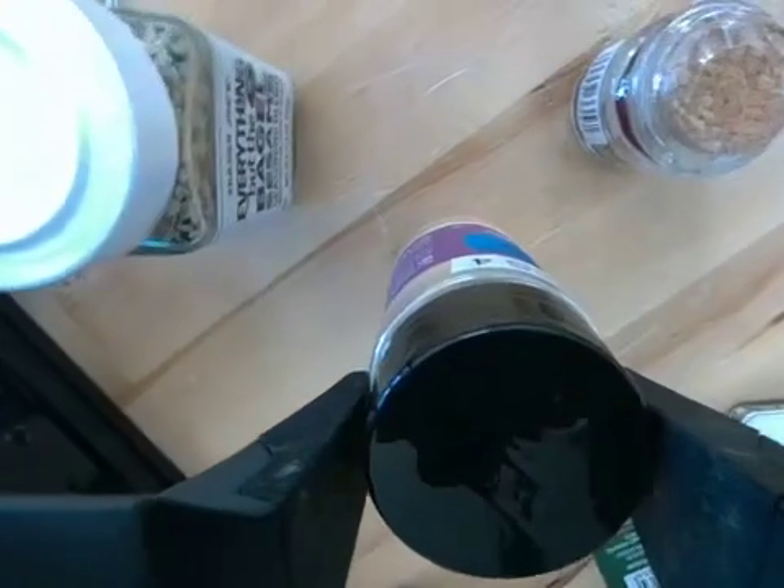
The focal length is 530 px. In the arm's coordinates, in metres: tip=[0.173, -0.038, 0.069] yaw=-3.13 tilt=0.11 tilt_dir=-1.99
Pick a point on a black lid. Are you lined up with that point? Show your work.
Black lid: at (508, 446)
Going straight down, the gripper lands at: (483, 390)
Gap right in the image: about 0.000 m
Gap up in the image: about 0.002 m
Image right, in the arm's axes = (cos(yaw), sin(yaw)) = (cos(-3.13), sin(-3.13)) = (-1.000, -0.012)
Image up, in the arm's axes = (-sin(yaw), cos(yaw)) = (0.012, -1.000)
Move = gap right * image right + gap up * image up = 0.000 * (-1.000, -0.012) + 0.002 * (0.012, -1.000) = (0.000, -0.002) m
Goal = tip + move = (0.173, -0.038) + (0.000, -0.002) = (0.173, -0.040) m
Length of the move = sqrt(0.000^2 + (-0.002)^2) = 0.002 m
Lined up (within 0.02 m)? 0.002 < 0.02, so yes
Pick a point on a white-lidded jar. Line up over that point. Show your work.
White-lidded jar: at (44, 124)
Going straight down, the gripper lands at: (483, 390)
Gap right in the image: about -0.066 m
Gap up in the image: about 0.052 m
Image right, in the arm's axes = (cos(yaw), sin(yaw)) = (cos(-3.13), sin(-3.13)) = (-1.000, -0.012)
Image up, in the arm's axes = (-sin(yaw), cos(yaw)) = (0.012, -1.000)
Move = gap right * image right + gap up * image up = -0.066 * (-1.000, -0.012) + 0.052 * (0.012, -1.000) = (0.067, -0.051) m
Goal = tip + move = (0.173, -0.038) + (0.067, -0.051) = (0.240, -0.089) m
Length of the move = sqrt(0.067^2 + (-0.051)^2) = 0.084 m
Lined up to begin with (within 0.02 m)? 0.084 >= 0.02, so no
